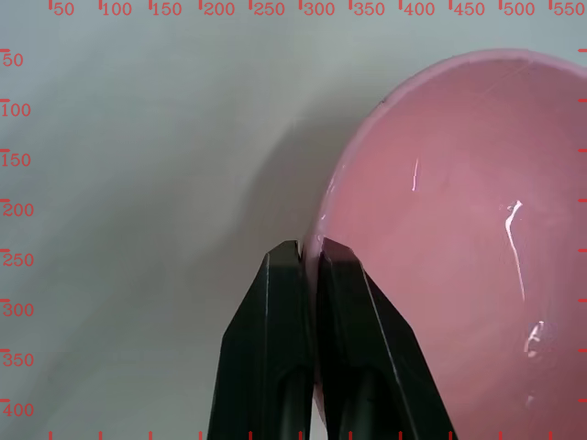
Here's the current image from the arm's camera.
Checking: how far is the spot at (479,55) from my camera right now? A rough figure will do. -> 0.08 m
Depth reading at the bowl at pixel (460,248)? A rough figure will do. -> 0.14 m
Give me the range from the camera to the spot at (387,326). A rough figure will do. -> 0.06 m
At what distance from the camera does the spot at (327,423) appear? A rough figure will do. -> 0.07 m
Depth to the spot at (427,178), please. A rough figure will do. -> 0.13 m
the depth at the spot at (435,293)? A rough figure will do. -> 0.14 m
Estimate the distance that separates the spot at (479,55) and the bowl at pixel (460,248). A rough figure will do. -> 0.08 m
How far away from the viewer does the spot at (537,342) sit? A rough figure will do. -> 0.15 m
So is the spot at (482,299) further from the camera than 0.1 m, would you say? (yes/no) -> yes
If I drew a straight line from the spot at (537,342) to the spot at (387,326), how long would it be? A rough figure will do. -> 0.12 m
